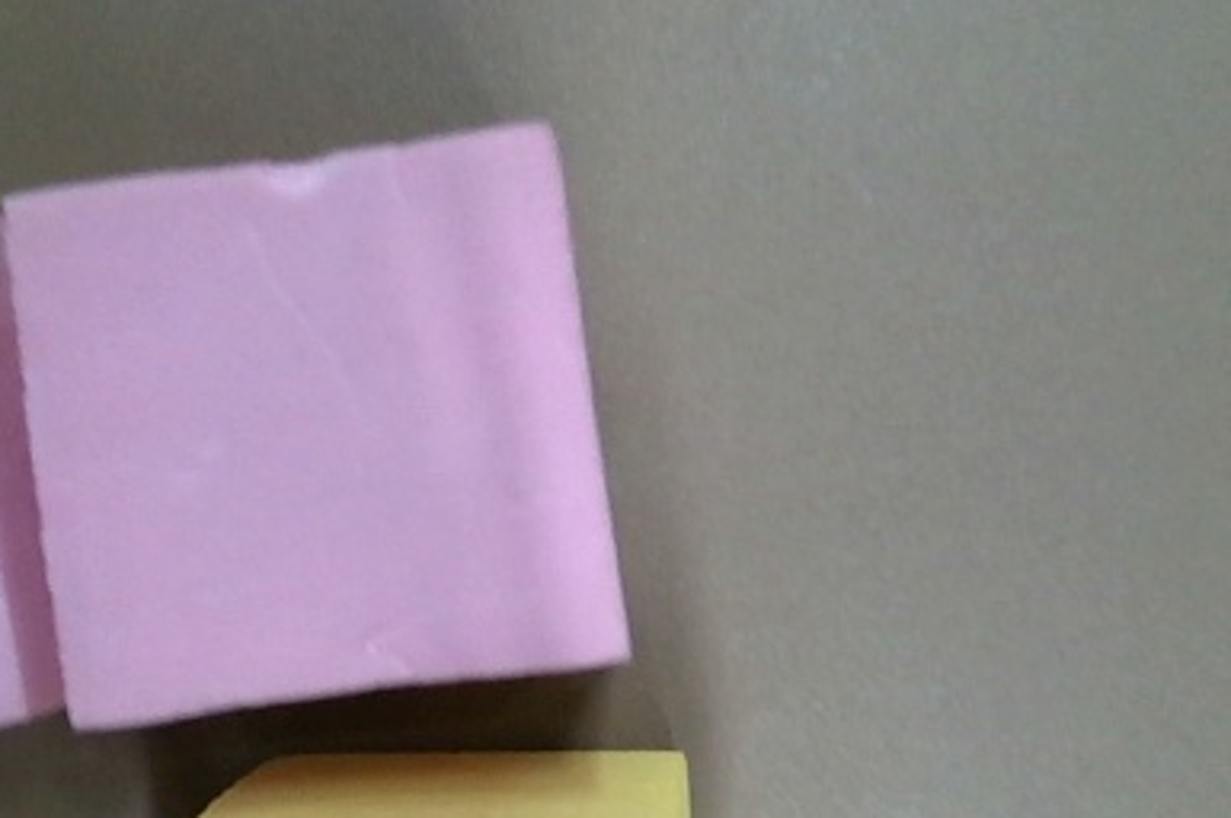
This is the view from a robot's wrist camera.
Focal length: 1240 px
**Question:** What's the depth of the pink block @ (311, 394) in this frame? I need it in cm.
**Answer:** ~13.3 cm

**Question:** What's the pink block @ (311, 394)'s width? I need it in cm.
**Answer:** ~6.0 cm

